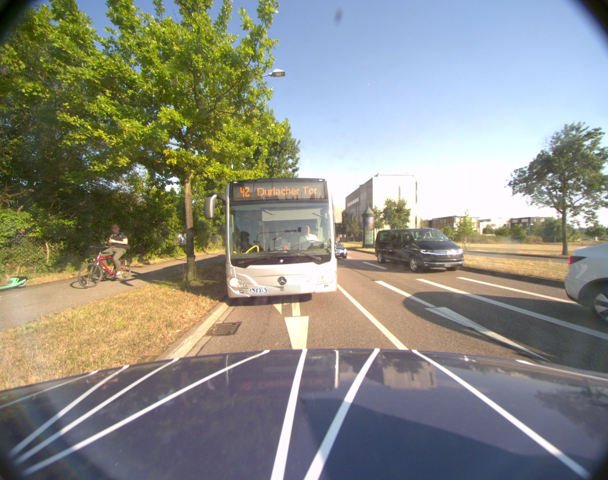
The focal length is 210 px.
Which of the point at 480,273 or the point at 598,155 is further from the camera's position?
the point at 598,155

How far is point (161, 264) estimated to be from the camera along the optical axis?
12410mm

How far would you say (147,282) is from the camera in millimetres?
7661

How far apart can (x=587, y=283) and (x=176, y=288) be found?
9.41 meters

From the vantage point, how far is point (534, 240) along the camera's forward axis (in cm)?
5522

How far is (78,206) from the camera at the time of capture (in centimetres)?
910

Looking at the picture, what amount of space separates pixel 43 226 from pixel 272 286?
8217 mm

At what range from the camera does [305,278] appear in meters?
4.54

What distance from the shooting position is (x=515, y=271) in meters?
8.52

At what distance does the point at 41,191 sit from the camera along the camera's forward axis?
23.7 feet

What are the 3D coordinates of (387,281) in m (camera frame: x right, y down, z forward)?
(3.04, 1.46, 7.90)

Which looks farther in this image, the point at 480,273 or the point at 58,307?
the point at 480,273

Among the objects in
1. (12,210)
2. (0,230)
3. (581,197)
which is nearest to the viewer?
(0,230)

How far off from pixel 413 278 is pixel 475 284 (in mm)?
1890

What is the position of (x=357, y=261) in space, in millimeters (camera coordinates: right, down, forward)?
(3541, 1316, 14384)

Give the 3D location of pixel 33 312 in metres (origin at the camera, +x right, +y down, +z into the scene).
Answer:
(-5.74, 1.48, 4.52)

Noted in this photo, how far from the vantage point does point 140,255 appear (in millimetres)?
13702

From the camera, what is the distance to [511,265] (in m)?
9.88

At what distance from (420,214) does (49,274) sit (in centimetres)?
8794

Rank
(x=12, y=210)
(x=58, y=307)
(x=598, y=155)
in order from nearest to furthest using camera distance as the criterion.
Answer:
(x=58, y=307)
(x=12, y=210)
(x=598, y=155)

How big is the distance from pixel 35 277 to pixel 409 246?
43.8 feet

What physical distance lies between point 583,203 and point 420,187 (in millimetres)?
65101

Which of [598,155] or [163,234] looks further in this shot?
[598,155]
